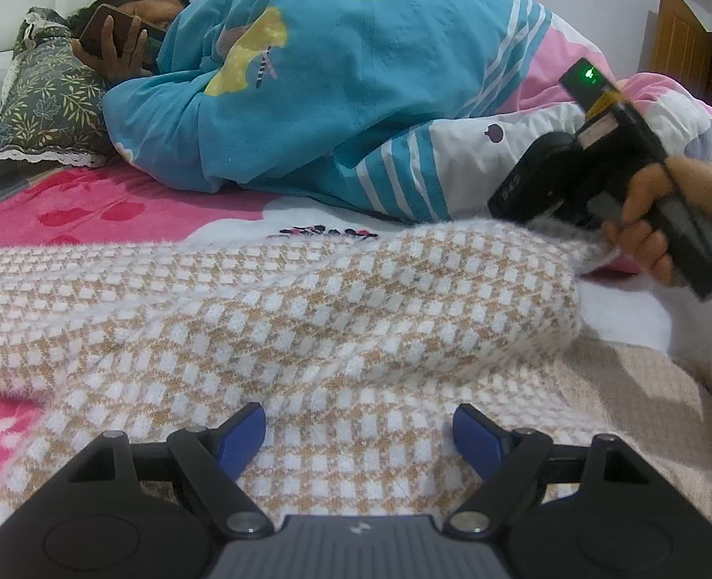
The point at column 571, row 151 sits 20 cm from the camera.
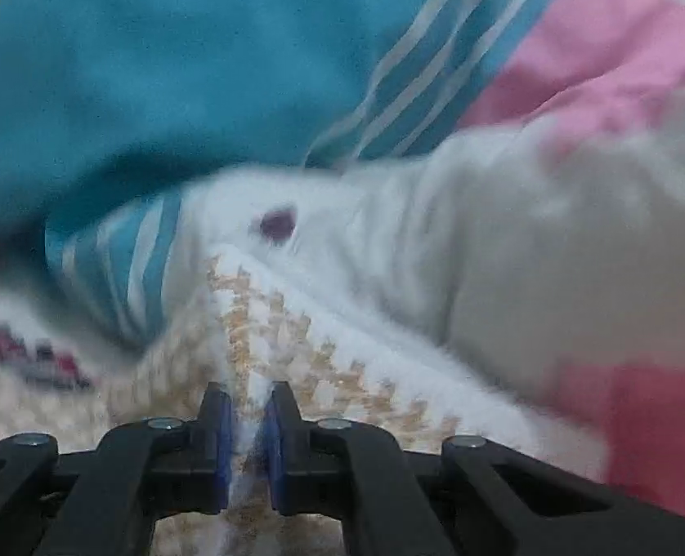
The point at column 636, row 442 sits 16 cm from the camera.
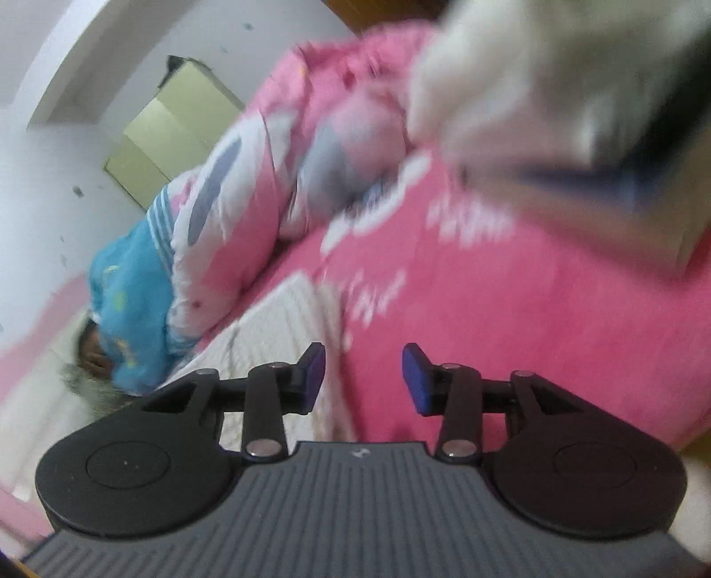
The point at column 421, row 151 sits 54 cm from the camera.
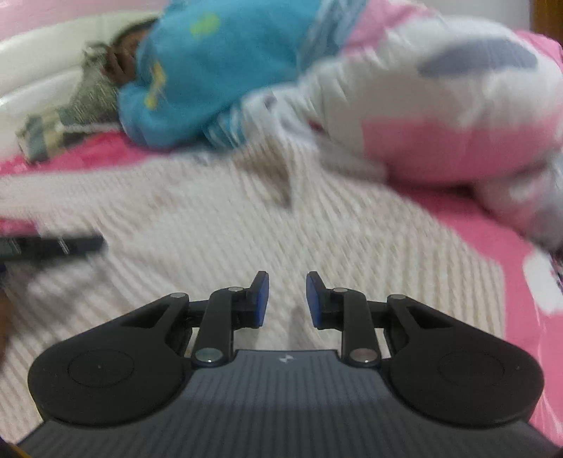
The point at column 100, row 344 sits 5 cm from the camera.
